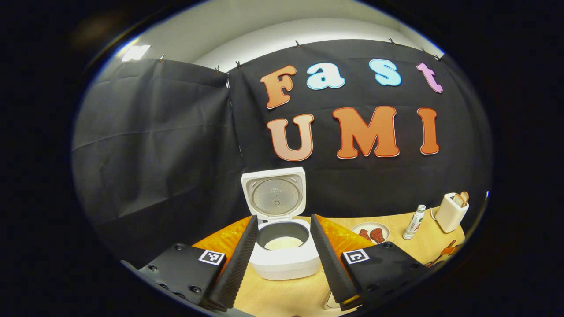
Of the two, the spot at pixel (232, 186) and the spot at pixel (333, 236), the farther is the spot at pixel (232, 186).
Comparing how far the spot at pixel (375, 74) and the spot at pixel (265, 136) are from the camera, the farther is the spot at pixel (265, 136).
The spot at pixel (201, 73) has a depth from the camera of seventy-five centimetres.
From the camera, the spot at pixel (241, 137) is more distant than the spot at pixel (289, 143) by twenty-two centimetres.
